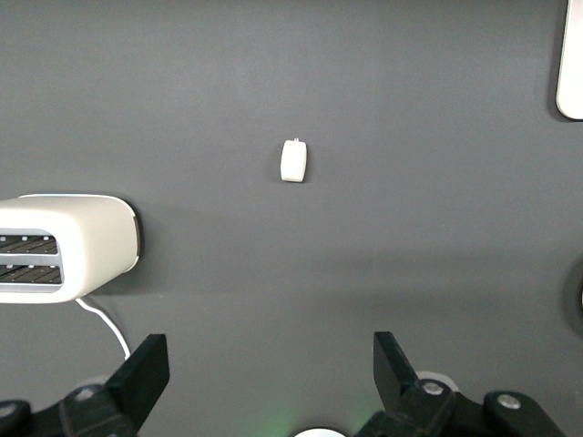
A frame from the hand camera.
> distance camera pixel (555, 270)
(a) 58.0 centimeters
(b) 384.9 centimeters
(c) 109.0 centimeters
(d) 204.8 centimeters
a
> distance camera pixel (4, 240)
(a) 48.5 centimeters
(b) 33.7 centimeters
a
> distance camera pixel (369, 295)
(a) 61.1 centimeters
(b) 29.4 centimeters
a
> distance camera pixel (322, 411)
(a) 66.2 centimeters
(b) 192.8 centimeters
(c) 329.1 centimeters
(d) 112.9 centimeters
a
> distance camera pixel (513, 14)
(a) 181.7 centimeters
(b) 51.0 centimeters
(c) 342.8 centimeters
(d) 96.3 centimeters
b
> distance camera pixel (56, 109)
(a) 16.5 centimeters
(b) 58.5 centimeters
(c) 110.2 centimeters
(d) 31.0 centimeters
b
> At what distance from the camera does pixel (74, 267) appear?
(a) 46.6 centimeters
(b) 84.7 centimeters
a
> how far is pixel (369, 295) from pixel (56, 109) in real life
(a) 61.6 centimeters
(b) 29.3 centimeters
(c) 13.9 centimeters
a
